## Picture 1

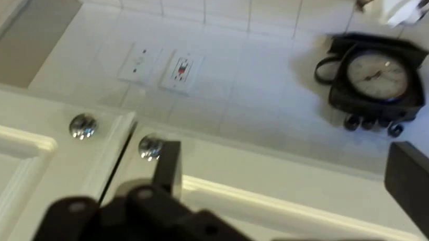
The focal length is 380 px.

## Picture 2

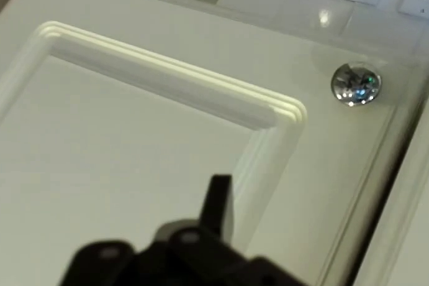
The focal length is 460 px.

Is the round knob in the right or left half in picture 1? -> Left
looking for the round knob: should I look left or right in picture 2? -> Right
